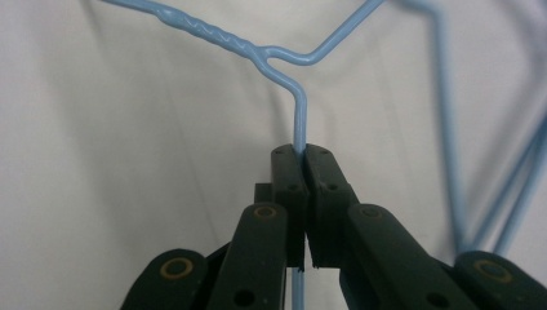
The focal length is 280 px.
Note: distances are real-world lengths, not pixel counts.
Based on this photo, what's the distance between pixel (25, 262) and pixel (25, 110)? 7cm
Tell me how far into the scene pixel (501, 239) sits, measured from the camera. 14cm
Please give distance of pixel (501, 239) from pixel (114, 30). 21cm
